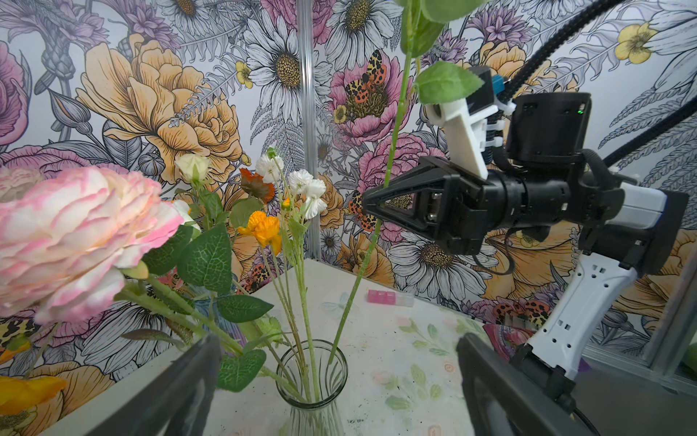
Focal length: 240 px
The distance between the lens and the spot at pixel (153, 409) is 0.06 m.
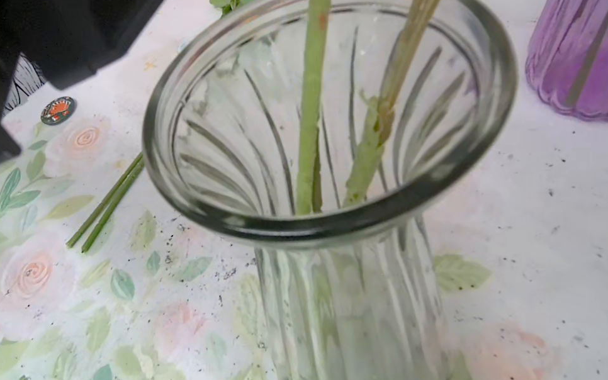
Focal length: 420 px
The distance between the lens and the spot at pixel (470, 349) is 0.28 m.
